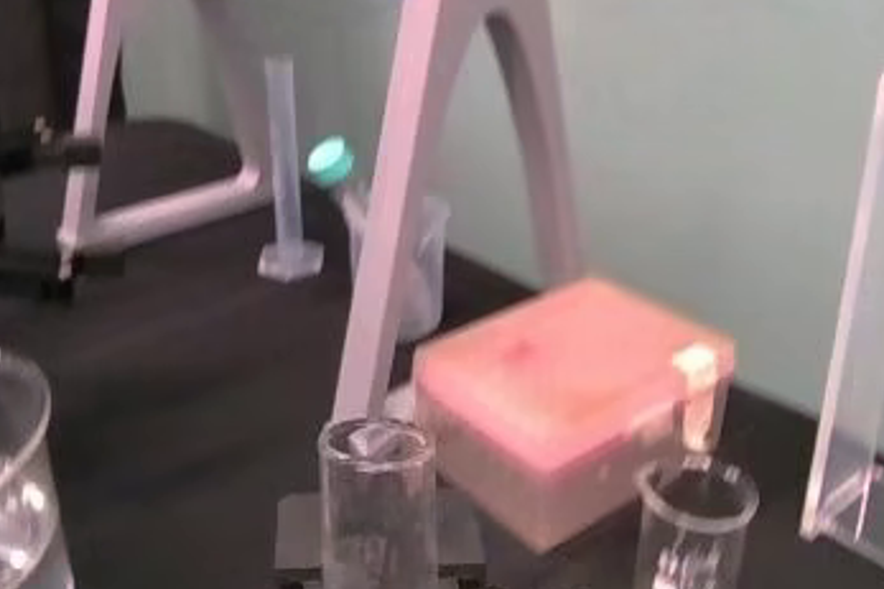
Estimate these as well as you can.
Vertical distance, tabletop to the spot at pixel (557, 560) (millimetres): 0
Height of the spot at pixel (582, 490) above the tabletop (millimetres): 22
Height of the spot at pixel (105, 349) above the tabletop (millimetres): 0
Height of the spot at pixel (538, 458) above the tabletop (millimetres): 45
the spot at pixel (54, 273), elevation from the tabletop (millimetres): 98
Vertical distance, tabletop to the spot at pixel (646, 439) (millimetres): 32
